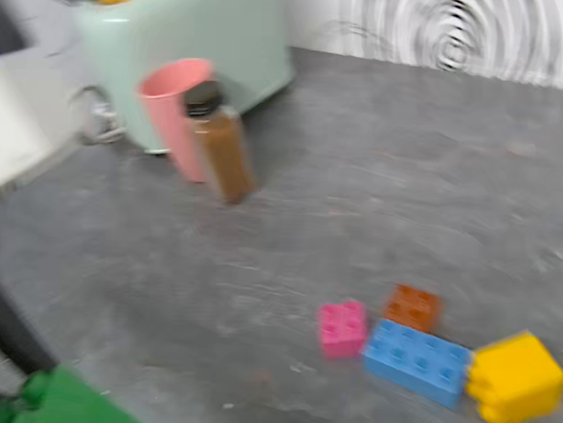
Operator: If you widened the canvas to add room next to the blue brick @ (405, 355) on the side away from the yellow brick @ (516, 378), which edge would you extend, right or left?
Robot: left
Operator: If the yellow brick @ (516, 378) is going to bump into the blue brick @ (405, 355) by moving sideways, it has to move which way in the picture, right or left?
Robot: left
